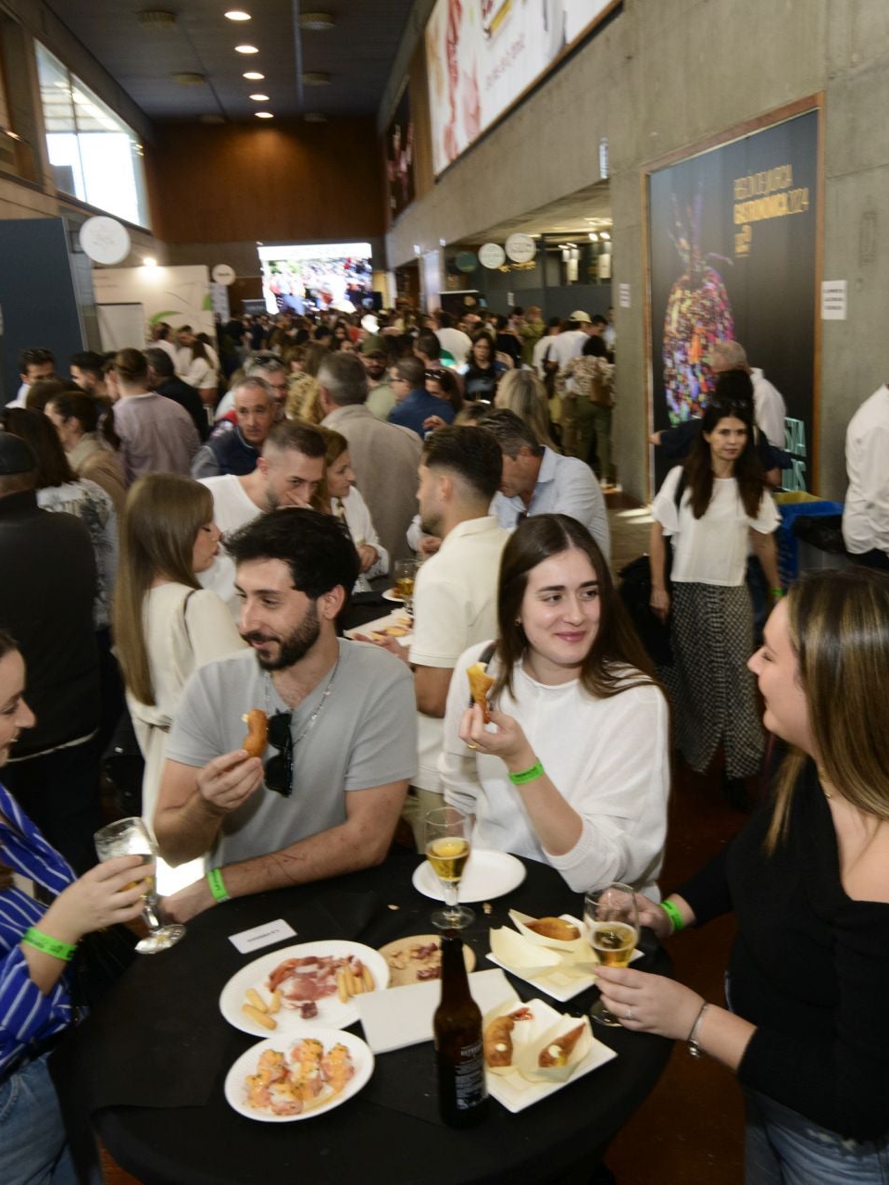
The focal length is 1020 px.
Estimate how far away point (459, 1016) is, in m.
1.512
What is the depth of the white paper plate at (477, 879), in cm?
210.5
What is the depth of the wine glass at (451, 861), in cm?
182.2
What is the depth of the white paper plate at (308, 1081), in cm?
161.3
